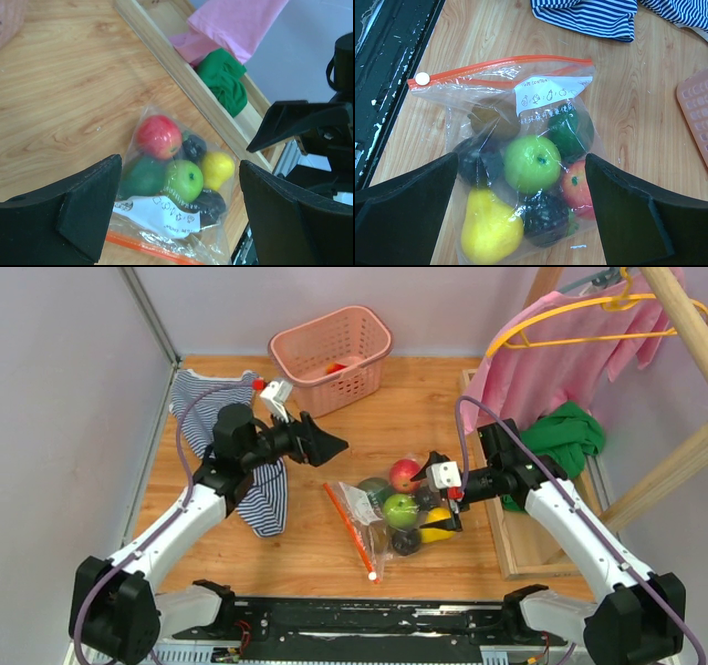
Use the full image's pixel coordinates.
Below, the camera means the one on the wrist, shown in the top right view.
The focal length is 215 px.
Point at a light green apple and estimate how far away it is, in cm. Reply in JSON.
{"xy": [531, 164], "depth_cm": 25.5}
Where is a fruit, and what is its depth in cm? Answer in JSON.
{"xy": [522, 158], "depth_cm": 25.6}
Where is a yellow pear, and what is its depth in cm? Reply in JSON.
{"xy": [490, 226], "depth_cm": 22.8}
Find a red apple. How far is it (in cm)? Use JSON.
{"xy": [578, 185], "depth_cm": 27.3}
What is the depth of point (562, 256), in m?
0.307
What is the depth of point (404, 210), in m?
0.087
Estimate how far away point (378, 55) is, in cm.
30.0
